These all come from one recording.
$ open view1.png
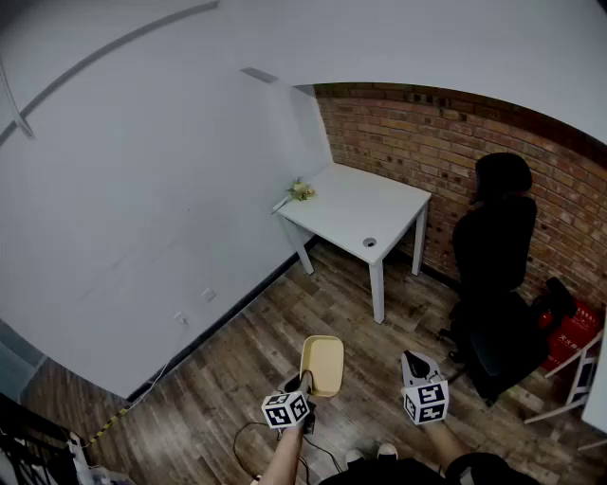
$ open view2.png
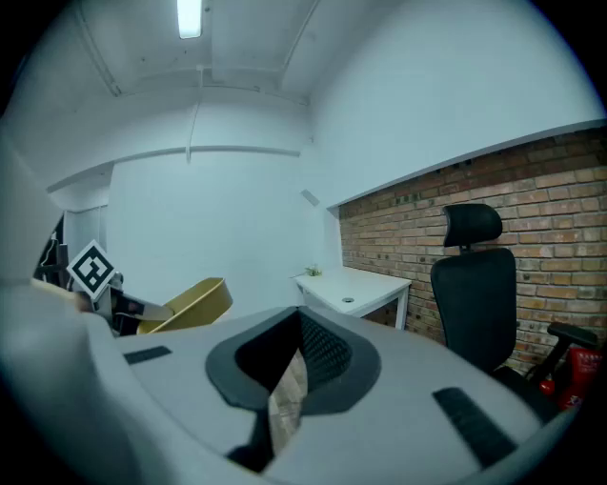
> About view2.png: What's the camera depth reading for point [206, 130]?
Around 113.1 centimetres.
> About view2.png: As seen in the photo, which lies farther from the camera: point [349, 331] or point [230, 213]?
Point [230, 213] is deeper.
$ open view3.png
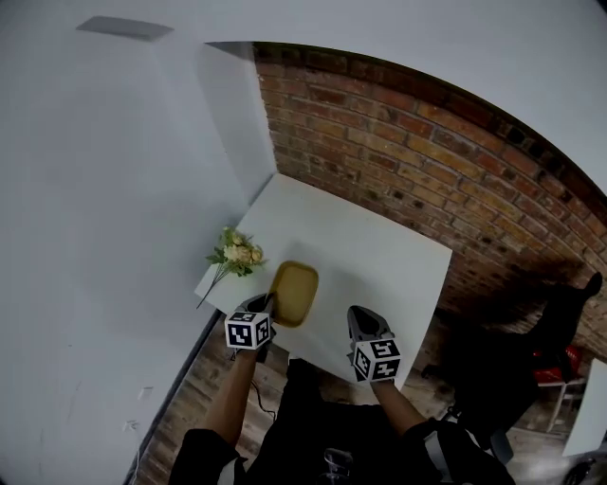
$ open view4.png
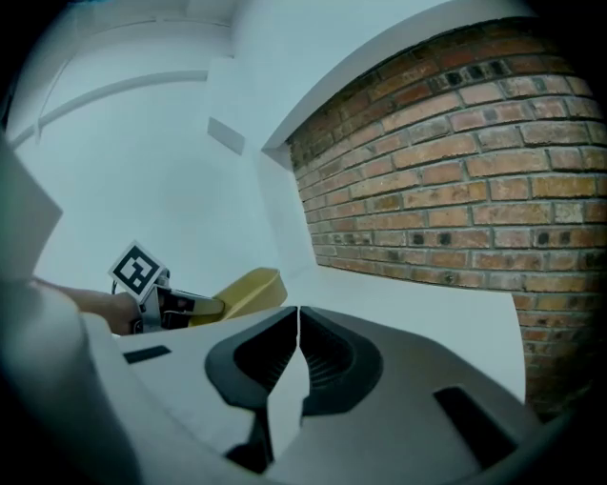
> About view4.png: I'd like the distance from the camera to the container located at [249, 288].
Roughly 27.7 centimetres from the viewpoint.
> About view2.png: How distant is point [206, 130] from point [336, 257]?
Looks like 203.0 centimetres.
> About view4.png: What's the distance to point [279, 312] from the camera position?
Roughly 9.5 centimetres.
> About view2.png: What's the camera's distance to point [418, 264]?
Around 79.6 centimetres.
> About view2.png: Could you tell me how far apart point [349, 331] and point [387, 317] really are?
Somewhere around 127.1 centimetres.
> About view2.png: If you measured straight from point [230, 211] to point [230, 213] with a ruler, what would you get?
That's roughly 1.9 centimetres.
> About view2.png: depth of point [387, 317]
It's roughly 100.1 centimetres from the lens.
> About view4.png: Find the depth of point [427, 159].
Point [427, 159] sits about 27.7 centimetres away.
